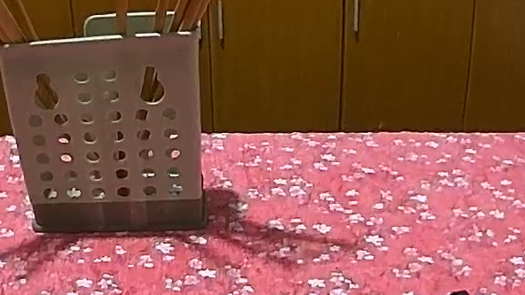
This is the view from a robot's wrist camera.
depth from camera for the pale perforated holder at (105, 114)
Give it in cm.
~35.1 centimetres
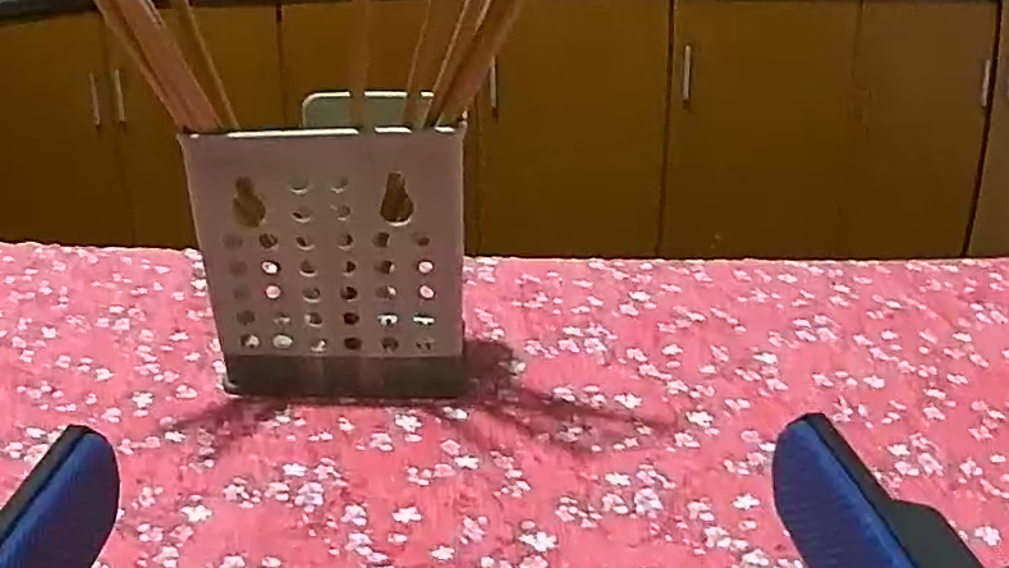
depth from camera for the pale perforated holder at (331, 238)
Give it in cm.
~36.4 centimetres
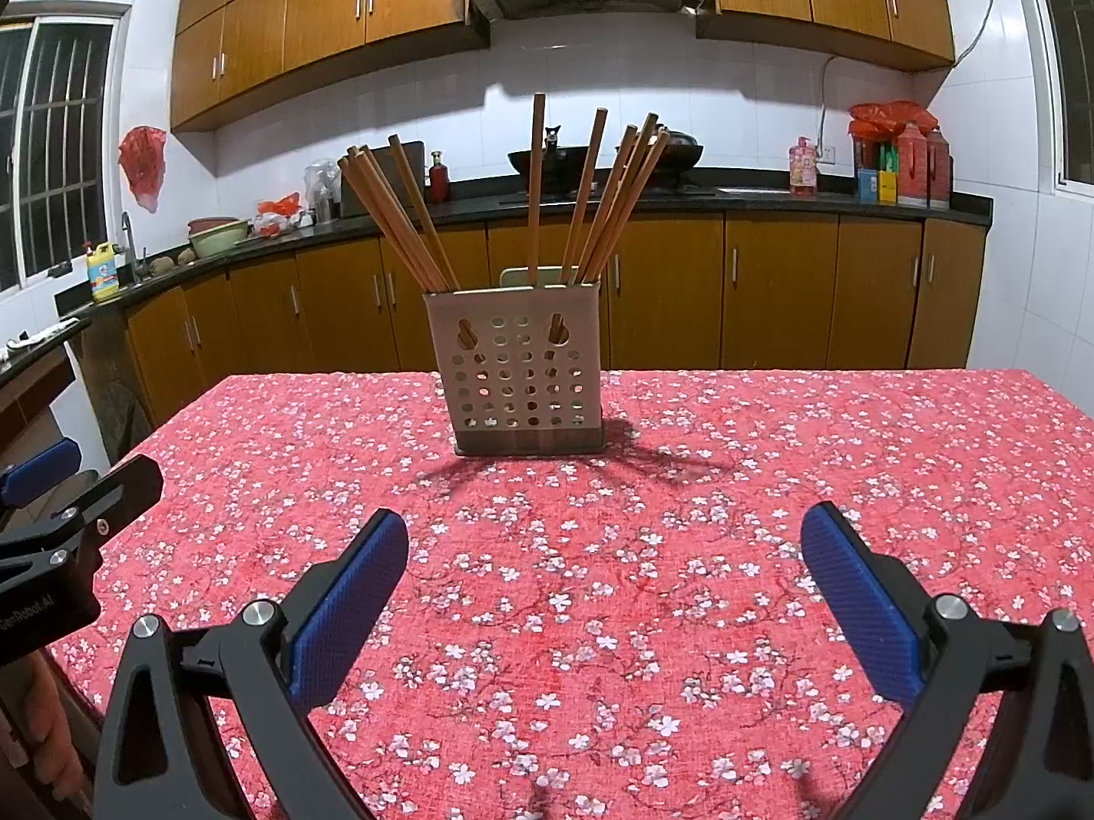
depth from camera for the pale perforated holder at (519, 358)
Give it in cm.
~35.4 centimetres
